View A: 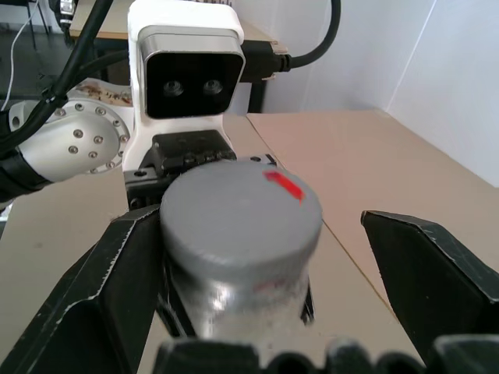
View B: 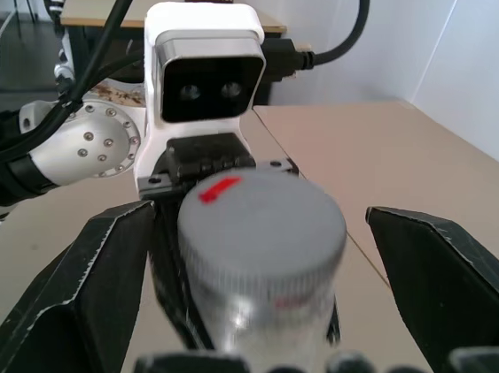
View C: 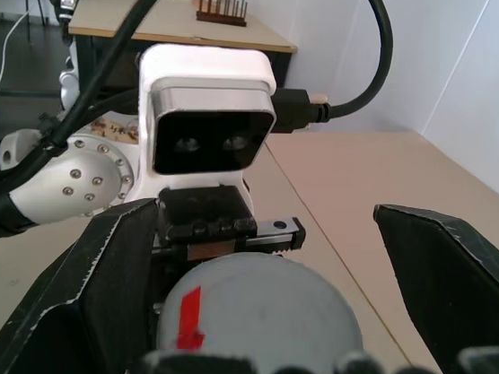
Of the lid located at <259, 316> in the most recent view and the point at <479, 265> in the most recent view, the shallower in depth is the point at <479, 265> in the most recent view.
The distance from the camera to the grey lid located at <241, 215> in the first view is 0.087 m.
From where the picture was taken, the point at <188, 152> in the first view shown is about 0.139 m away.
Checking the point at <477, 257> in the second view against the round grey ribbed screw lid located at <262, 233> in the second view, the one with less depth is the point at <477, 257> in the second view.
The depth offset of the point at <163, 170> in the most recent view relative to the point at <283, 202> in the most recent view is -0.398 m.
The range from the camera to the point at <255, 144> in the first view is 0.628 m.
